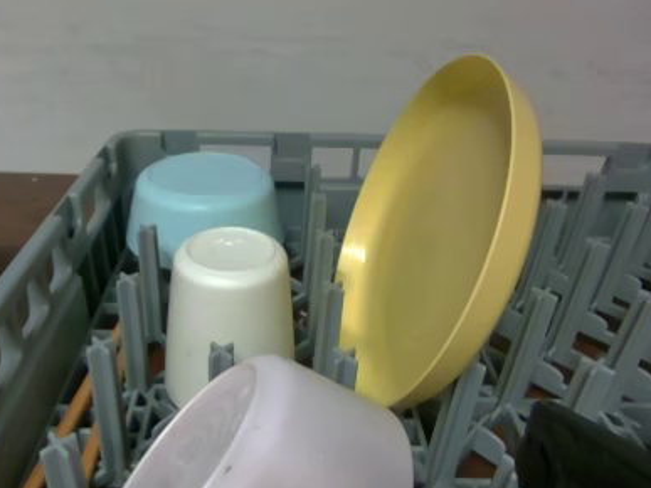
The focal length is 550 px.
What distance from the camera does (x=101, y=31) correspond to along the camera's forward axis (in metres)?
0.528

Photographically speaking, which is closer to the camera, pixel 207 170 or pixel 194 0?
pixel 207 170

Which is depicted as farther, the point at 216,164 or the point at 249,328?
the point at 216,164

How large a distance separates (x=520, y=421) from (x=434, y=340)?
8.9cm

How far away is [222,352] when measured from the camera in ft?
0.824

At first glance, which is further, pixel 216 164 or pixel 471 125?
pixel 216 164

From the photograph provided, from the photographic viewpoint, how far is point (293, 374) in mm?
175

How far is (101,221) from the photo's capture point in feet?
1.217

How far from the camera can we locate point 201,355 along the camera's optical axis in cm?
26.4

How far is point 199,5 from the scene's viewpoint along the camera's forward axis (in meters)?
0.526

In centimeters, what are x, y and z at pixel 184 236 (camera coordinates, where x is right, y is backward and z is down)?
(-9.1, -34.3, -0.5)

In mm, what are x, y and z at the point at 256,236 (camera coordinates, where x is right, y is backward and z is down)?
(-36, -282, -4)

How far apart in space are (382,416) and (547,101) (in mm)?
509

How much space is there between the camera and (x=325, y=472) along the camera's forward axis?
0.492ft

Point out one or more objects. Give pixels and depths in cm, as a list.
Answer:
- pink bowl [264, 468]: 14.3 cm

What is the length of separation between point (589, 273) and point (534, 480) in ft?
0.987

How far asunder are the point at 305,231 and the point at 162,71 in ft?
0.805

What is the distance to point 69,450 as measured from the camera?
17.6cm
